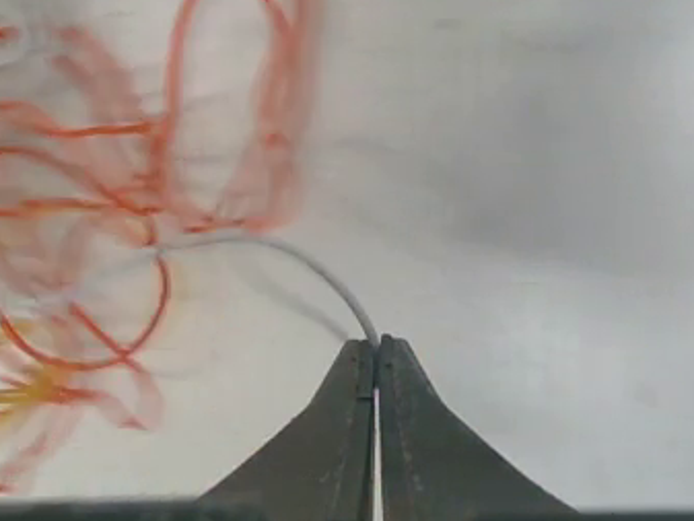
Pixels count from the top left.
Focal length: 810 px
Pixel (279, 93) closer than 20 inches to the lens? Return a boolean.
True
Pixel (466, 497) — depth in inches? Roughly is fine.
About 3 inches
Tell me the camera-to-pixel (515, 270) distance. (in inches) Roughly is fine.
About 8 inches
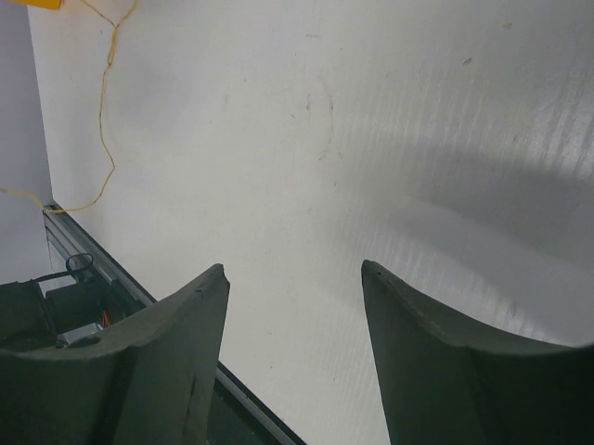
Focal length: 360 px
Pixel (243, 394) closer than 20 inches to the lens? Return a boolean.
True
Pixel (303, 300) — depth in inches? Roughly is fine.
About 9 inches
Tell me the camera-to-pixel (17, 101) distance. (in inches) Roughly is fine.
About 25 inches
